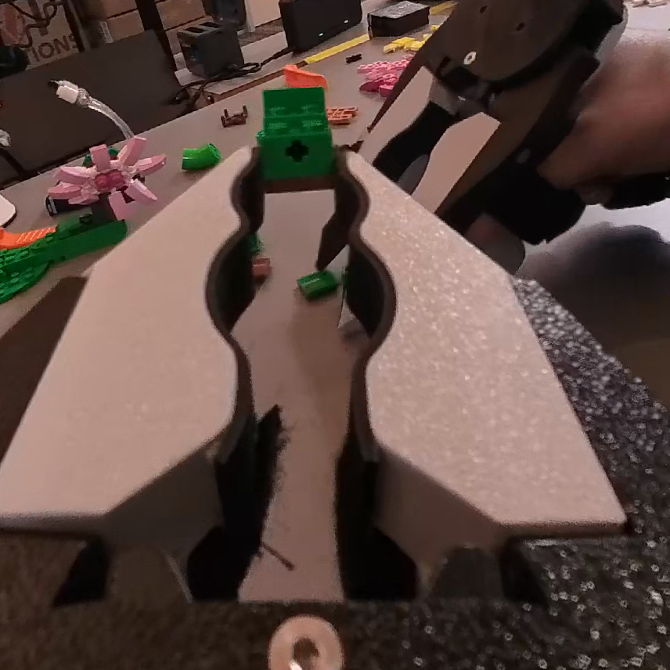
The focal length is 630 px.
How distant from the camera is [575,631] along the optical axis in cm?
5.8

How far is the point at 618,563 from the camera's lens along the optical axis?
67 millimetres

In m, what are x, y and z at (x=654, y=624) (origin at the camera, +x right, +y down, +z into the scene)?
(0.028, 0.024, 0.063)

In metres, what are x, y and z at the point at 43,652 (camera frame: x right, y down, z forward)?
(-0.023, 0.024, 0.054)

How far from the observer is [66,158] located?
590 millimetres

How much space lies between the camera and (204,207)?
0.108 m

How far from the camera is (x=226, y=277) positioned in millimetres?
98

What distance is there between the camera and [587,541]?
69mm

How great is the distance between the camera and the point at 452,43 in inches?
9.36

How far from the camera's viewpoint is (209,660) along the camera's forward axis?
0.055 m

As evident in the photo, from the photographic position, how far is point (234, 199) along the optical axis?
4.34 inches

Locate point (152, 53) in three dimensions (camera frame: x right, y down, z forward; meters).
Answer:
(-0.199, -0.308, 0.622)

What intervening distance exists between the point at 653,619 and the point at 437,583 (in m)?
0.019
